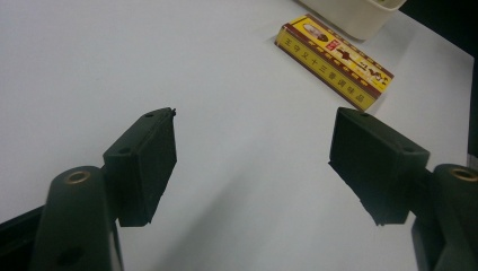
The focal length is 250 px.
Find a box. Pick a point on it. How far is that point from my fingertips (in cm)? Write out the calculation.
Where the fingertips would meet: pixel (249, 125), depth: about 10.8 cm
Box: pixel (347, 70), depth: about 23.9 cm
Ahead = object depth - fingertip depth = 23.9 - 10.8 = 13.1 cm
Right of the fingertips: about 10.2 cm
Down from the fingertips: about -5.9 cm
Straight-line distance = sqrt(ahead^2 + right^2 + down^2) = sqrt(13.1^2 + 10.2^2 + (-5.9)^2) = 17.6 cm
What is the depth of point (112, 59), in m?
0.190
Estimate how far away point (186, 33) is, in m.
0.235
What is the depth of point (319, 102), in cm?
23.7
